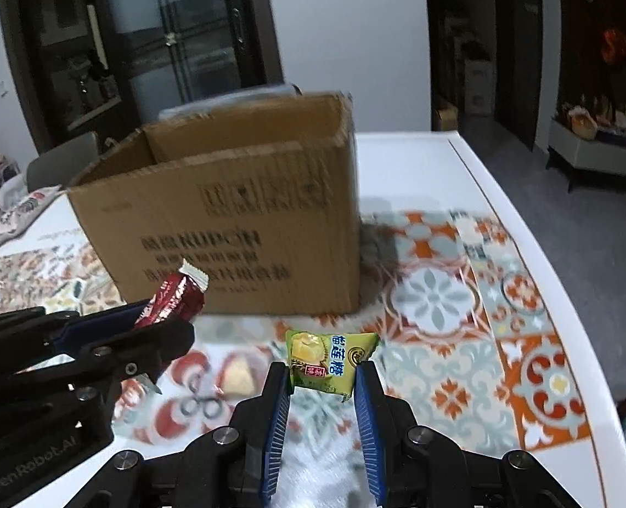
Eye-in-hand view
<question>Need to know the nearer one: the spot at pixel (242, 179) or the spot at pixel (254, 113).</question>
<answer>spot at pixel (242, 179)</answer>
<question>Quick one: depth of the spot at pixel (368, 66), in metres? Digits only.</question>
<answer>1.188</answer>
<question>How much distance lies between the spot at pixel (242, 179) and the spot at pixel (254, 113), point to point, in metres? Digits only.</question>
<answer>0.147</answer>
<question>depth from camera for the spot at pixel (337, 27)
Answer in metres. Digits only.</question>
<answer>1.098</answer>
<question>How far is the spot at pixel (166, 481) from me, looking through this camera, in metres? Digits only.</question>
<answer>0.059</answer>
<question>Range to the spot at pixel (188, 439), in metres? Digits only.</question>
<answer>0.206</answer>
